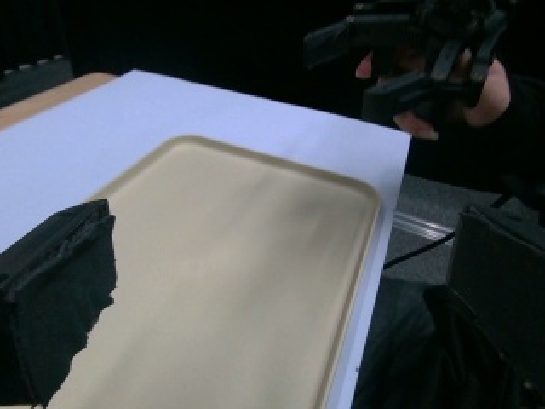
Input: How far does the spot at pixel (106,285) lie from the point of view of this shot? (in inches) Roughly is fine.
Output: 3 inches or so.
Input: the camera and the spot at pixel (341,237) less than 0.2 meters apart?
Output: no
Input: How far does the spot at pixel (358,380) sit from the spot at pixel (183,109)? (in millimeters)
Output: I get 438 millimeters.
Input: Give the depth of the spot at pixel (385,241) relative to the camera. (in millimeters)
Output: About 370 millimeters from the camera.
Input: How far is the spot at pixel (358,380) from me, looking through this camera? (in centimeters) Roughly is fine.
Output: It's roughly 32 centimeters from the lens.
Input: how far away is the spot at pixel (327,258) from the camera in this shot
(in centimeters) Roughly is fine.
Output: The spot at pixel (327,258) sits about 34 centimeters away.
